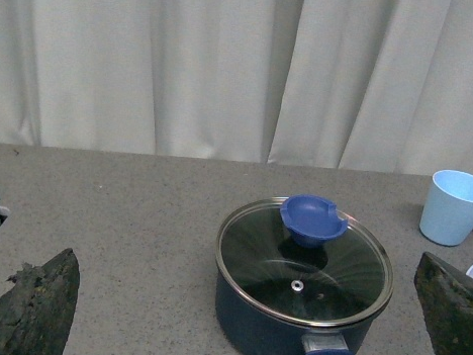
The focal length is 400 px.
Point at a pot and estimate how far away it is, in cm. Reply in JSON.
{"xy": [309, 325], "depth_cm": 31.9}
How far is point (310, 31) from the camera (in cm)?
56.9
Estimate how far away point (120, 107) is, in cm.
66.5
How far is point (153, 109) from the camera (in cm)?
66.8
